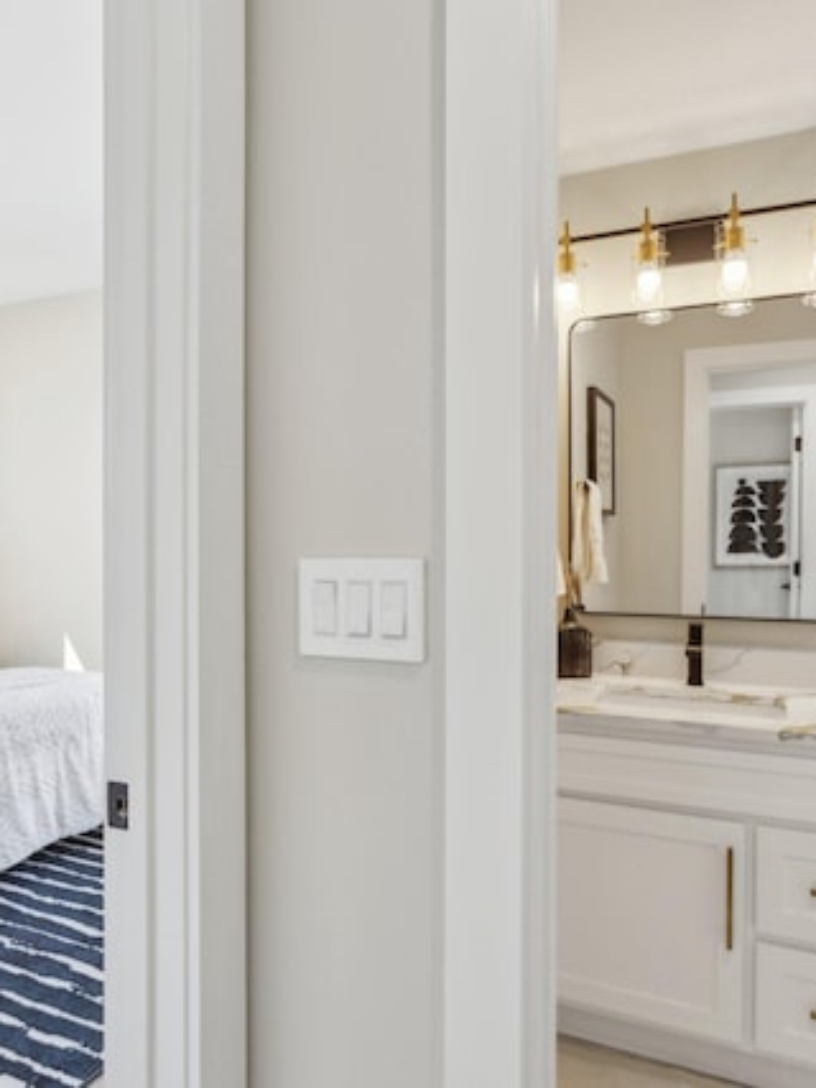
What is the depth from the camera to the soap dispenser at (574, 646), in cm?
244.7
